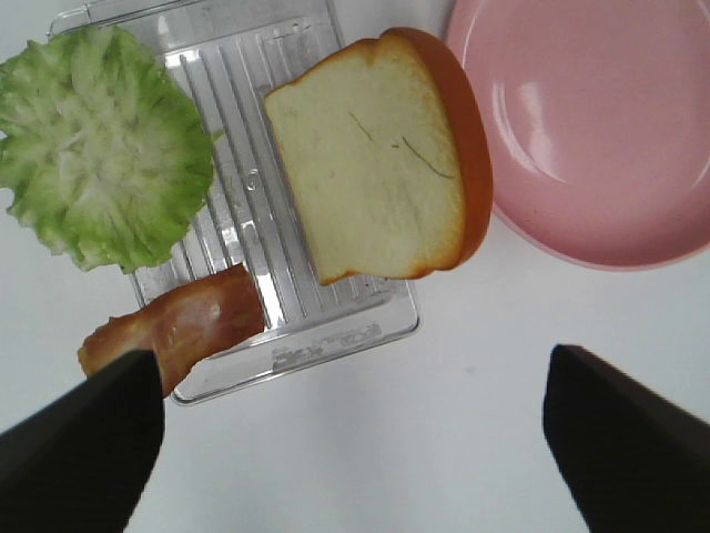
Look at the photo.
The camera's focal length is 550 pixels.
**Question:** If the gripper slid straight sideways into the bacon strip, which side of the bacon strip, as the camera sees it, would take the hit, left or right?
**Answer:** right

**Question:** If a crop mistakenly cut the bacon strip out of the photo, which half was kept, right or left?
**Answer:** right

